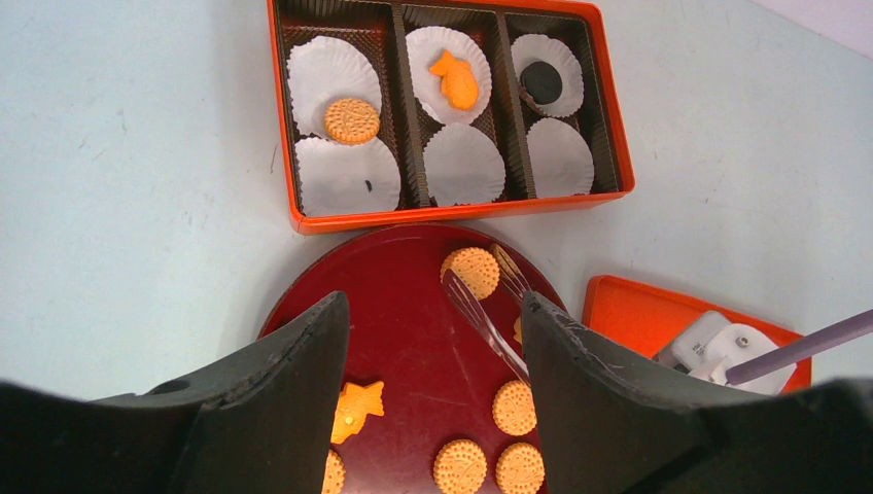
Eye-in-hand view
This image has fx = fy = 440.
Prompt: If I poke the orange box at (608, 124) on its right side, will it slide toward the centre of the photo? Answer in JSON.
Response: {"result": "yes"}

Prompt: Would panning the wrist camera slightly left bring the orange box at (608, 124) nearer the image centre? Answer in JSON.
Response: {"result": "no"}

